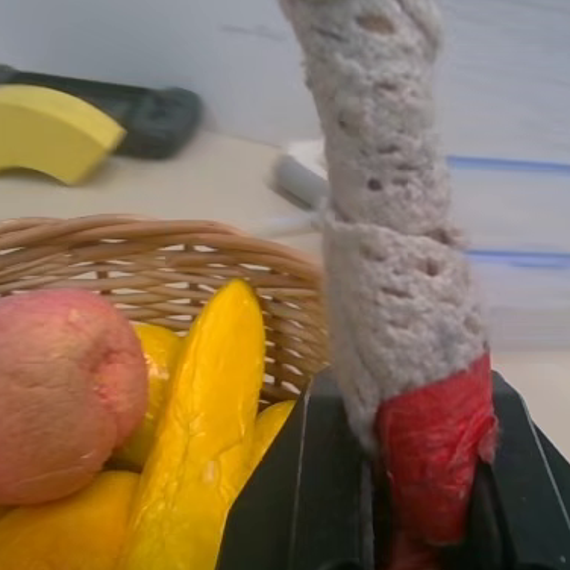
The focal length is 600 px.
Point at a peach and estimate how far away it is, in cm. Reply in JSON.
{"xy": [31, 388], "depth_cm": 16.3}
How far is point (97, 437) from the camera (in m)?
0.17
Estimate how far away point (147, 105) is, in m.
0.52
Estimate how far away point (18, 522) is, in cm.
16.8
